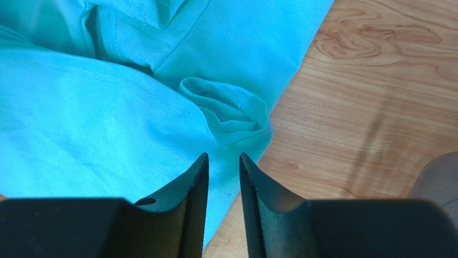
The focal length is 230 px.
TCP to the fabric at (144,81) along tool axis (mm) = 49
gripper lateral delta to the fabric (mm) = left by 59
